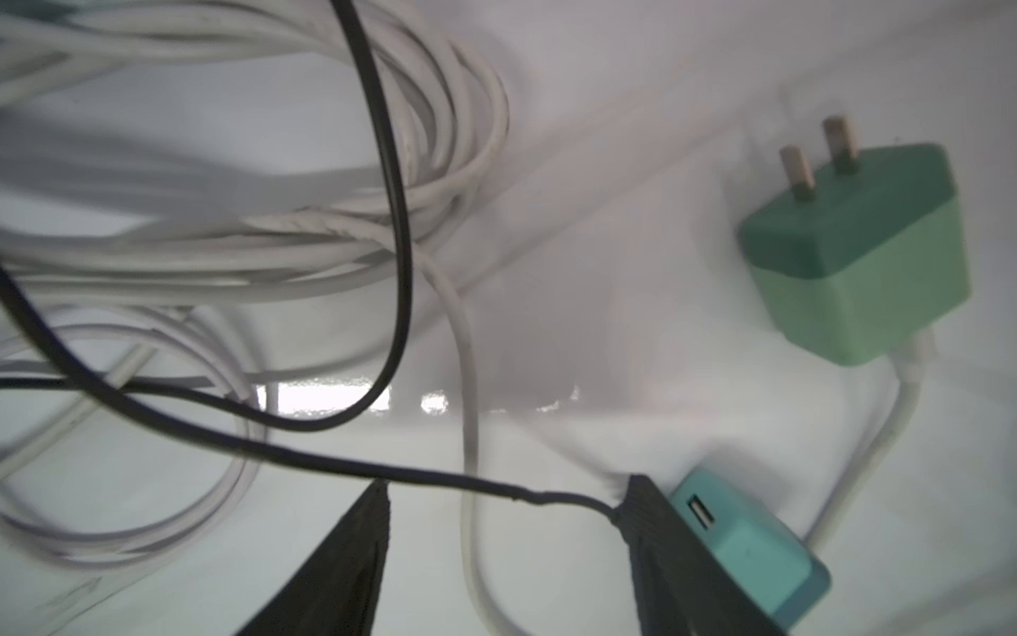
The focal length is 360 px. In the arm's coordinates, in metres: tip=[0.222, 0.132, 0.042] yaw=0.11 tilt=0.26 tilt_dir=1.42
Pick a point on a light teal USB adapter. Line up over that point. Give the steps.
Light teal USB adapter: pixel (737, 542)
Going straight down, the gripper lands at: (492, 436)
Error right in the image ≈ 0.080 m
Error up in the image ≈ -0.026 m
Image right, in the arm's axes = (cos(yaw), sin(yaw)) = (cos(0.11), sin(0.11)) = (0.994, 0.110)
Image up, in the arm's axes = (-sin(yaw), cos(yaw)) = (-0.110, 0.994)
Move = error right × image right + error up × image up = 0.080 × (0.994, 0.110) + (-0.026) × (-0.110, 0.994) = (0.082, -0.017) m
Target = tip + move = (0.222, 0.132) + (0.082, -0.017) = (0.304, 0.115) m
Distance to move = √(0.082² + (-0.017)²) = 0.084 m
Lined up before moving (within 0.02 m)? 0.084 ≥ 0.02, so no
